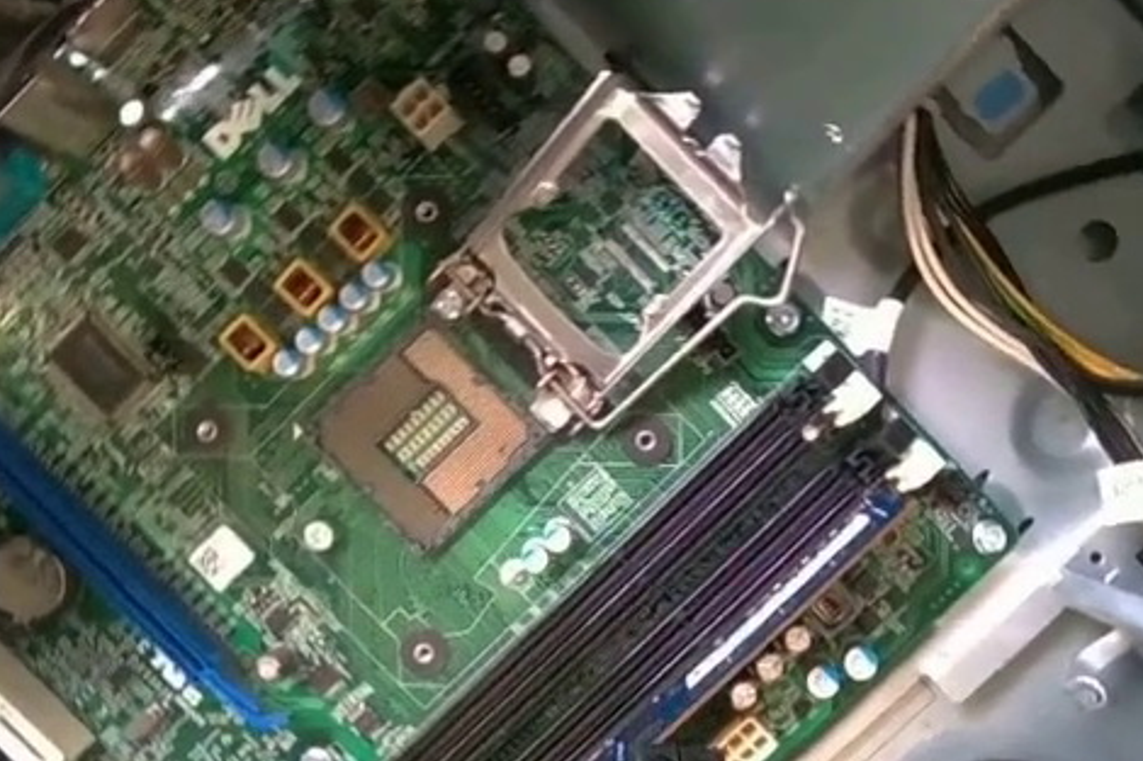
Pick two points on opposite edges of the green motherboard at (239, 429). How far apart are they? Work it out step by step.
Real size ≈ 20.0 cm
Edge pixels: (32, 670), (564, 53)
Apparent size = √((564 − 32)² + (670 − 53)²) = 815 px
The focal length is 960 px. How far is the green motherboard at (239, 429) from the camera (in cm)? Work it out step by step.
Depth = focal length × real size / apparent size = 960 × 20.0 / 815 = 23.6 cm
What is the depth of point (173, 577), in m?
0.235
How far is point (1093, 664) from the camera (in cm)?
22.8
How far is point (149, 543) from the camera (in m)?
0.235
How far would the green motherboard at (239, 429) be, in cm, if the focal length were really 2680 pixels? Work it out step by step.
Depth = focal length × real size / apparent size = 2680 × 20.0 / 815 = 65.8 cm
